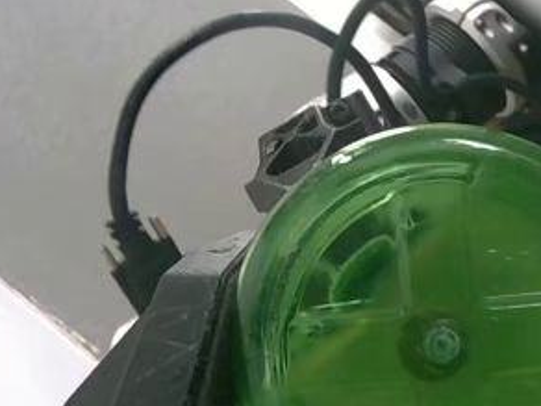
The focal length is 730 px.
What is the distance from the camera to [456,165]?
0.08m

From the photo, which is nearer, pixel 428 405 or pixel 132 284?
pixel 428 405

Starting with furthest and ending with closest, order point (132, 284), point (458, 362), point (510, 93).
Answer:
point (510, 93)
point (132, 284)
point (458, 362)

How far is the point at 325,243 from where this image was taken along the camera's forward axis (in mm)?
78

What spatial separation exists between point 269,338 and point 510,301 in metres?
0.03

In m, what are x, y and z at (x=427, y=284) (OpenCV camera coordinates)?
(0.016, 0.008, 0.076)

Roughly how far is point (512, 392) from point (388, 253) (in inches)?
0.75

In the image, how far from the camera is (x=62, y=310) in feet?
2.39

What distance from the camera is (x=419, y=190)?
0.08 metres

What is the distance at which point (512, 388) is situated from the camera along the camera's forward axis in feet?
0.24

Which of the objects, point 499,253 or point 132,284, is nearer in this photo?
point 499,253

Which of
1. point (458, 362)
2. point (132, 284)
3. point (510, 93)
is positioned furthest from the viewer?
point (510, 93)

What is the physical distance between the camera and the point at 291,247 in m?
0.08

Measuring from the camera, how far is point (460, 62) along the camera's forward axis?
29.7 cm

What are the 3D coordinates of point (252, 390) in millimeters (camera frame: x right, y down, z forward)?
(-2, 19, 75)

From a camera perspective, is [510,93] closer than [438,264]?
No

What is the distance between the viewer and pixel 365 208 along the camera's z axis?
0.255 feet

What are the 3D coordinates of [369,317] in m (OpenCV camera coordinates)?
(0.010, 0.012, 0.076)

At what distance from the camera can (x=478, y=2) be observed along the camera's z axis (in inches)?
12.03
